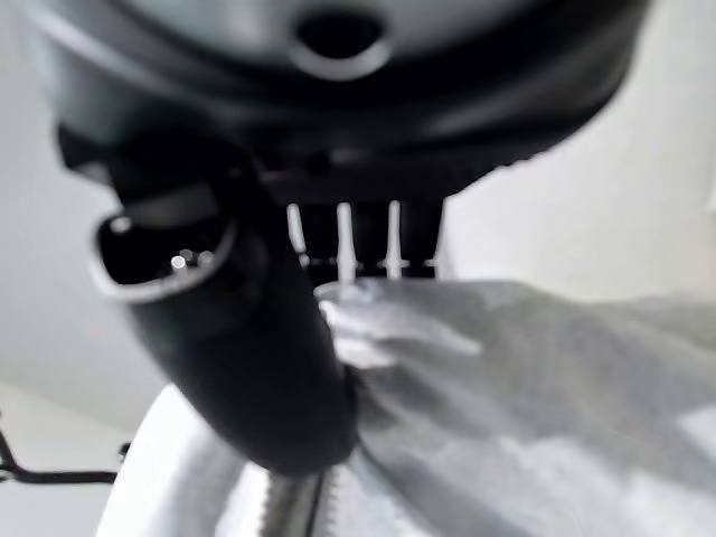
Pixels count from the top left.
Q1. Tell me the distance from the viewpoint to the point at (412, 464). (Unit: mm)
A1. Looks like 95 mm.

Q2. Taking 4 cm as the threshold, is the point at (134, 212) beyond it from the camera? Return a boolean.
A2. true

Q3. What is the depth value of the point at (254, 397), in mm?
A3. Somewhere near 70 mm.

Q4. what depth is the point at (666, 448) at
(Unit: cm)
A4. I'd estimate 9.3 cm.

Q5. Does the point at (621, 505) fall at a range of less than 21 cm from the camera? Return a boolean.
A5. true

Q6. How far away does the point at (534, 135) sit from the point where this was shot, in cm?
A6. About 6.1 cm from the camera.

